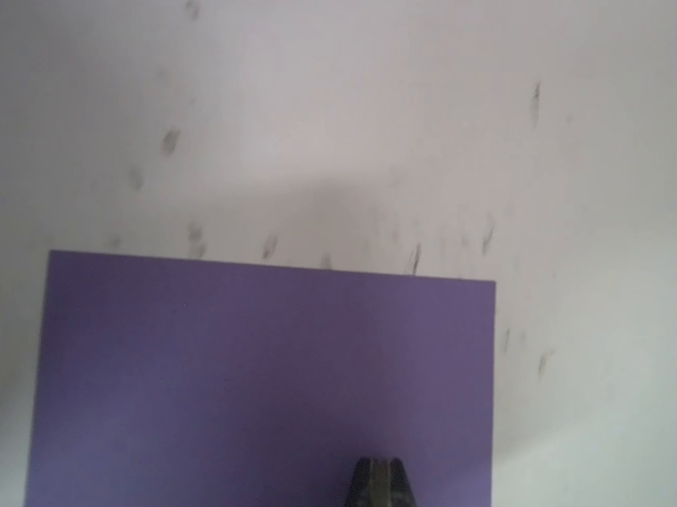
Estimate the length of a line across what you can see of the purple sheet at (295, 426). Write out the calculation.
True size ≈ 11.0 cm
Edges: (33, 421), (492, 430)
Size in the image = sqrt((492 - 33)^2 + (430 - 421)^2) = 459 px
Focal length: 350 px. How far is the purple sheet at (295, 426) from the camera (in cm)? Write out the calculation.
Distance from the camera = focal length * true size / size in the image = 350 * 11.0 / 459 = 8.4 cm
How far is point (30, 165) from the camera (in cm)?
7.1
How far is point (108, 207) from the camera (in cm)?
7.6
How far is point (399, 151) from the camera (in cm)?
10.0
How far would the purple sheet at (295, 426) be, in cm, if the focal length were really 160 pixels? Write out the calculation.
Distance from the camera = focal length * true size / size in the image = 160 * 11.0 / 459 = 3.8 cm
